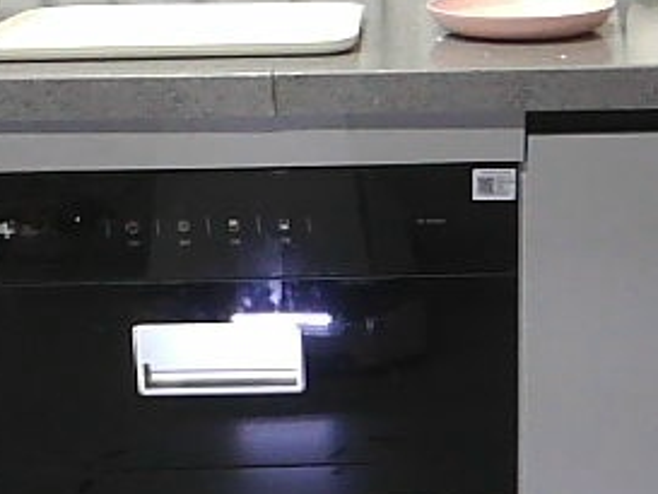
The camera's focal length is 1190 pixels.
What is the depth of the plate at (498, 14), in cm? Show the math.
Real size ≈ 18.1 cm
Edge pixels: (432, 14), (608, 14)
Size in the image = 608 − 432 = 176 px
Distance from the camera = focal length × real size ÷ size in the image = 1190 × 18.1 ÷ 176 = 122.4 cm
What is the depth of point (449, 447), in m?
1.194
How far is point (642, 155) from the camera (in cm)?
106.7
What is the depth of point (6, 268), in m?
1.124
